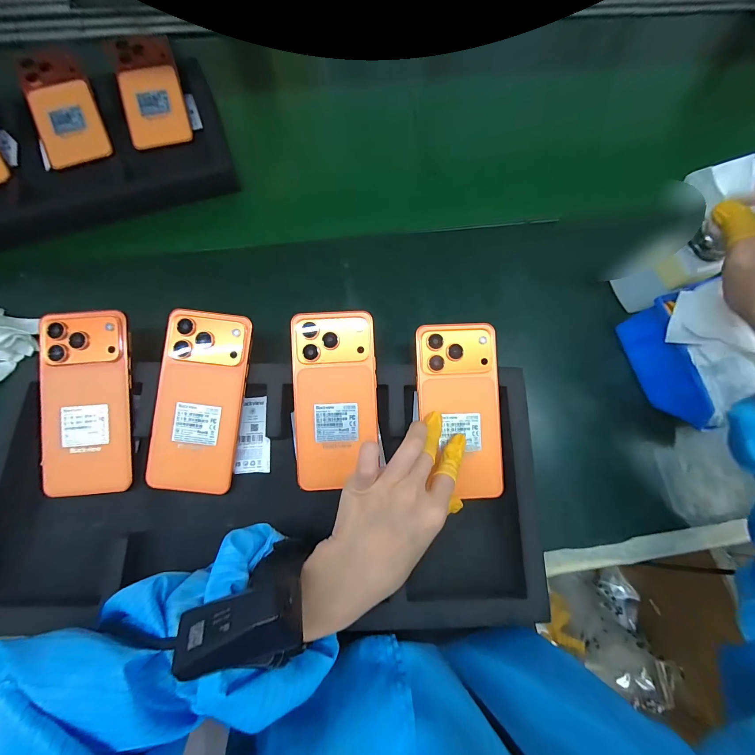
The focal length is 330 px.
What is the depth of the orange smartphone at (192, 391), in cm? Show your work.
Opposite edges: (212, 312), (186, 492)
True size across the line of sight ≈ 16.7 cm
Apparent size = √((212 − 186)² + (492 − 312)²) = 182 px
Depth = focal length × true size / apparent size = 330 × 16.7 / 182 = 30.3 cm
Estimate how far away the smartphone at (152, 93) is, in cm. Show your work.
Opposite edges: (135, 36), (162, 147)
True size across the line of sight ≈ 14.7 cm
Apparent size = √((162 − 135)² + (147 − 36)²) = 114 px
Depth = focal length × true size / apparent size = 330 × 14.7 / 114 = 42.6 cm
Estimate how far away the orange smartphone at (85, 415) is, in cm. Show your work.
Opposite edges: (83, 311), (87, 495)
True size across the line of sight ≈ 16.7 cm
Apparent size = √((87 − 83)² + (495 − 311)²) = 184 px
Depth = focal length × true size / apparent size = 330 × 16.7 / 184 = 30.0 cm
